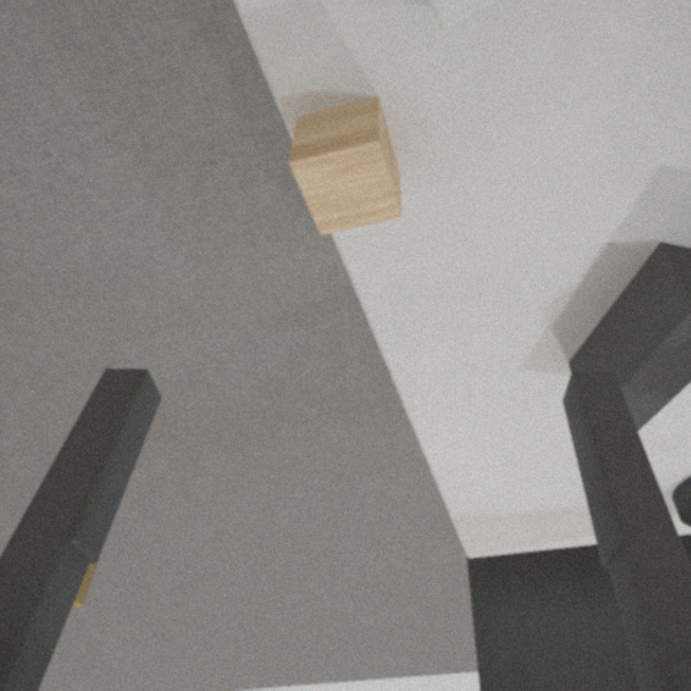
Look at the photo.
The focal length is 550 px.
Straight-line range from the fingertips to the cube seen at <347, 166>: 4 inches.
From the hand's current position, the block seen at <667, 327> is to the right.
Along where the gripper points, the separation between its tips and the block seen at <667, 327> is 4 inches.
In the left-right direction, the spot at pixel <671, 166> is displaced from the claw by 5 inches to the right.
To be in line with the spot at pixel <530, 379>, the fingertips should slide 3 inches to the right.
